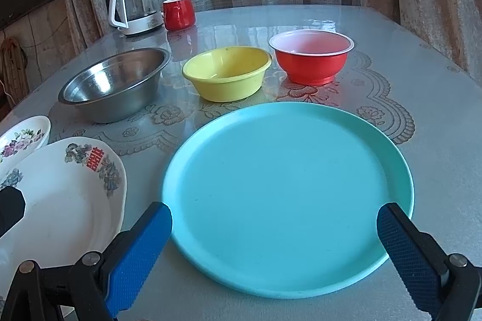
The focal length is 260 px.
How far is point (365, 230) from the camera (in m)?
0.169
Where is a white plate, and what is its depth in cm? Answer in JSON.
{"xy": [62, 205], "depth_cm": 17.8}
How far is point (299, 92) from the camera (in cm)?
33.9
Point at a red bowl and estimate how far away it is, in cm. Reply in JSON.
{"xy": [311, 61], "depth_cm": 30.8}
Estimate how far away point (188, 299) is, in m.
0.134
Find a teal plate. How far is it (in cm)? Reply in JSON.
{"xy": [286, 192], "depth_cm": 20.4}
